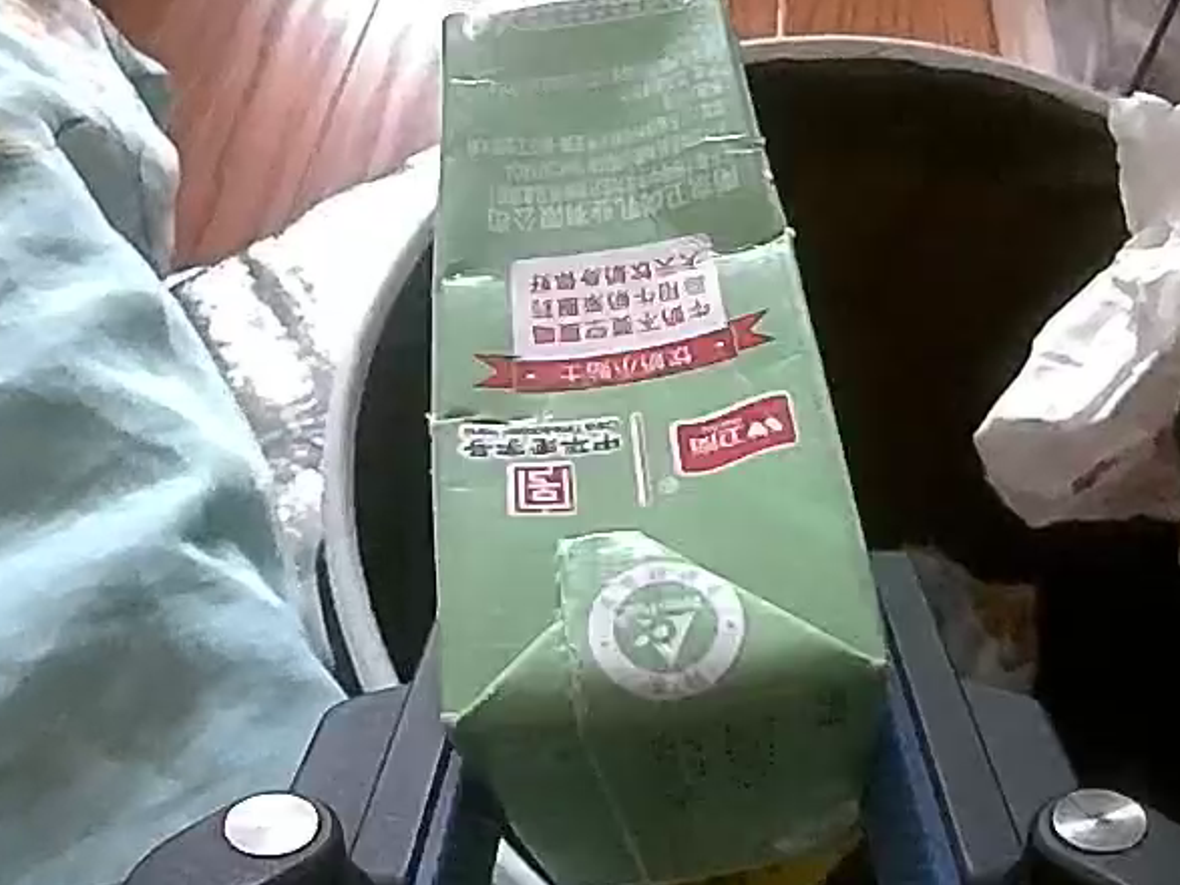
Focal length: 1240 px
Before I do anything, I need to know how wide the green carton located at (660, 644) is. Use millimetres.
32

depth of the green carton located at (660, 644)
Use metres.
0.08

